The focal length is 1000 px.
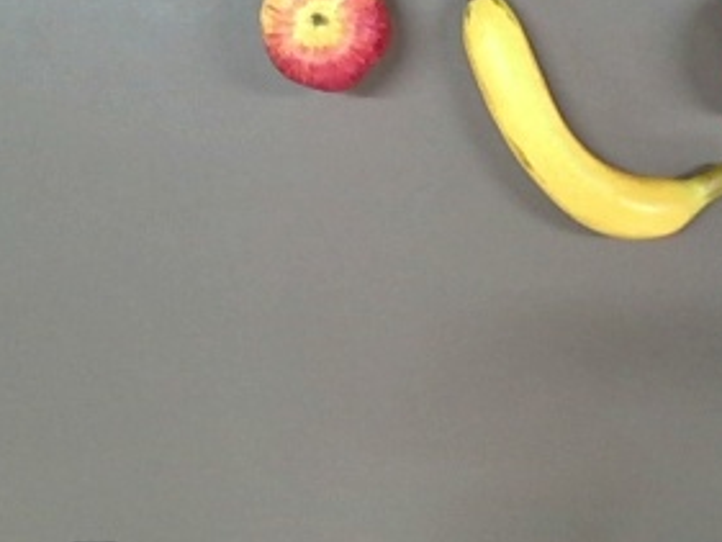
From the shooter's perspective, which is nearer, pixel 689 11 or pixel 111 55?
pixel 689 11

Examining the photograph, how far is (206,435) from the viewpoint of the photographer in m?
0.667

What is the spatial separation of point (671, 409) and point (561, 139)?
197 millimetres

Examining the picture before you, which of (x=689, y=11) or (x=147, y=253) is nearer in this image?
(x=689, y=11)

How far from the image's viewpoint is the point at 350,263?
24.79 inches

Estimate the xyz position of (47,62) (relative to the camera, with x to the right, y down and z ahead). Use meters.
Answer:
(-0.188, -0.127, 0.621)

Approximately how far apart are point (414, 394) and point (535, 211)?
141 mm

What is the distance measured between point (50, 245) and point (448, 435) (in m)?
0.279

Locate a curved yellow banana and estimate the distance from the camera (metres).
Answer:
(551, 145), 0.561 metres

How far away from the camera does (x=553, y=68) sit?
23.13 inches

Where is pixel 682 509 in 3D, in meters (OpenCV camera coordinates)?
(0.212, 0.158, 0.644)

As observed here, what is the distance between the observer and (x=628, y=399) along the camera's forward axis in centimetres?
63.0

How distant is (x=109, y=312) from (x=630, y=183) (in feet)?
1.101

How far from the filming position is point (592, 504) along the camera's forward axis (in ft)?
2.133

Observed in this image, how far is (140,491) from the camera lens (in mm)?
681

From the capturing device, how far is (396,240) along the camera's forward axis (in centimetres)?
62.3

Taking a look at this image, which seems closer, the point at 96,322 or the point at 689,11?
the point at 689,11

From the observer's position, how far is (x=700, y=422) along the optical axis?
629 mm
